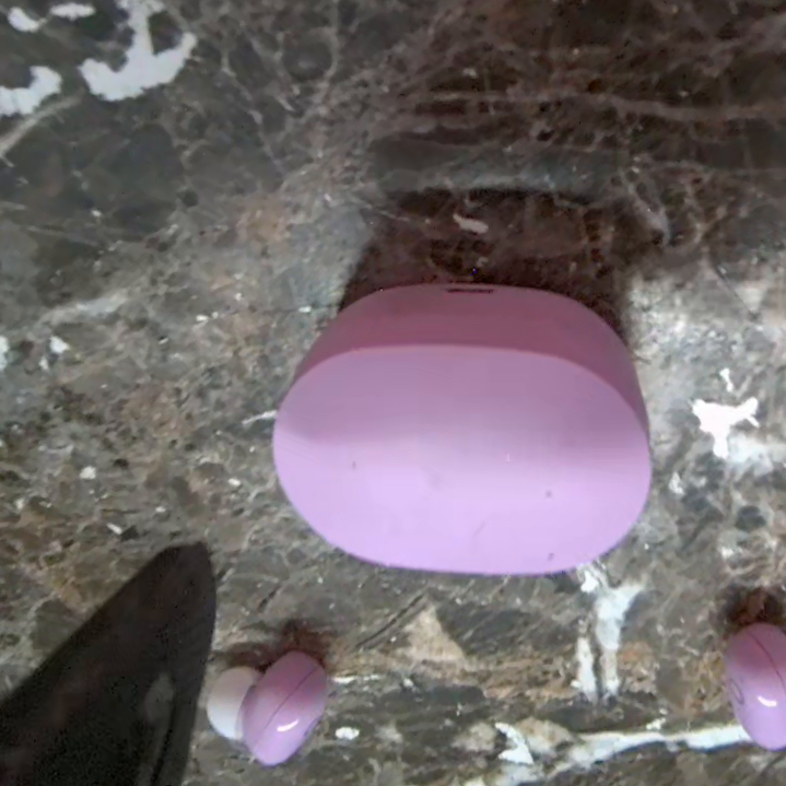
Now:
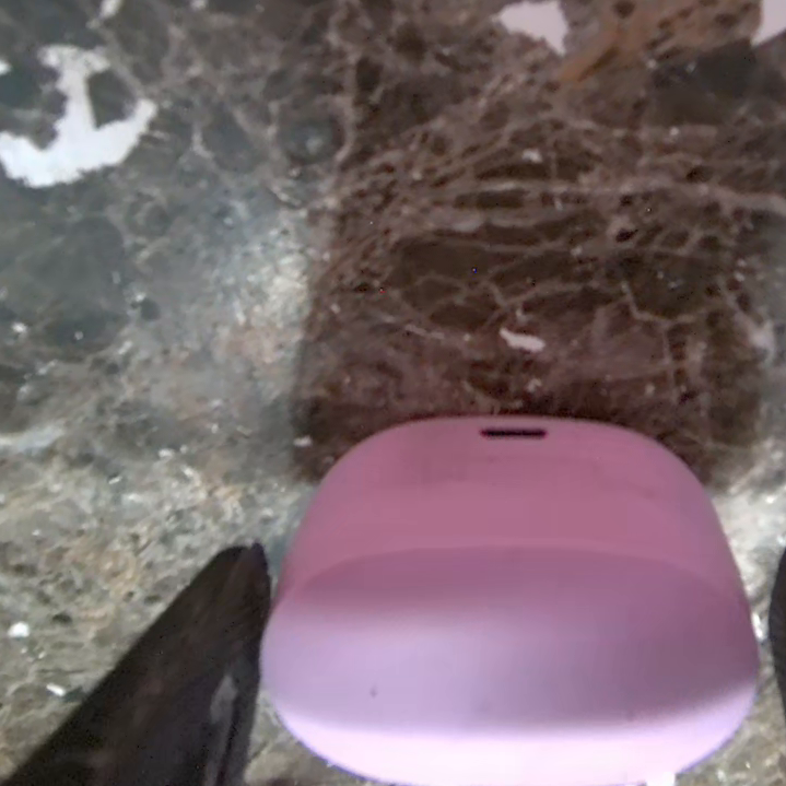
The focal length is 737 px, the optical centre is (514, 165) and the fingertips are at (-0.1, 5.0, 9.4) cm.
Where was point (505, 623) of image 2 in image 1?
[450, 414]
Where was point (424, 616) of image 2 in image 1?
[390, 402]
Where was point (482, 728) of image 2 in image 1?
[437, 502]
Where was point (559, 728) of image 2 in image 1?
[496, 504]
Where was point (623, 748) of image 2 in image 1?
[546, 521]
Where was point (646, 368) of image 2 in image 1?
[569, 248]
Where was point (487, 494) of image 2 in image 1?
[440, 320]
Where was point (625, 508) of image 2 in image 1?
[548, 333]
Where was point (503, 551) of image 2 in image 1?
[440, 356]
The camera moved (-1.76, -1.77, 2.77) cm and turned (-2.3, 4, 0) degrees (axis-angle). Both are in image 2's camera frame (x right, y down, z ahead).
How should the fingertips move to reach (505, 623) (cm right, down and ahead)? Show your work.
In image 1: (450, 414)
Lens distortion: small
With the camera's turn undone = (450, 414) rotated by (2.3, -4, 0) degrees = (399, 383)
Shift in y = 383 - 623 = -240 px
Pixels from centre = 383 - 165 = 218 px
Depth = (focal length × move down - pixels from centre × move ahead) / shift = (737 × (-1.77) - 218 × 2.77) / (-240) = (-1304.49 - 603.86) / (-240) = -1908.35 / (-240) = 8.0 cm
Right of the camera ≈ -0.1 cm
Down from the camera ≈ 4.6 cm
From the fingertips = (right, down, depth) - fingertips = (-0.1, 4.6, 8.0) - (-0.1, 5.0, 9.4) = (0.0, -0.4, -1.4) cm
Is that point where the fingertips would close? maybe
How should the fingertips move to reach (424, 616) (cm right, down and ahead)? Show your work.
In image 1: (390, 402)
Lens distortion: small
With the camera's turn undone = (390, 402) rotated by (2.3, -4, 0) degrees = (338, 373)
Shift in y = 373 - 616 = -243 px
Pixels from centre = 373 - 165 = 208 px
Depth = (focal length × move down - pixels from centre × move ahead) / shift = (737 × (-1.77) - 208 × 2.77) / (-243) = (-1304.49 - 576.16) / (-243) = -1880.65 / (-243) = 7.7 cm
Right of the camera ≈ -0.9 cm
Down from the camera ≈ 4.4 cm
From the fingertips = (right, down, depth) - fingertips = (-0.9, 4.4, 7.7) - (-0.1, 5.0, 9.4) = (-0.8, -0.6, -1.7) cm
Is that point where the fingertips would close? maybe
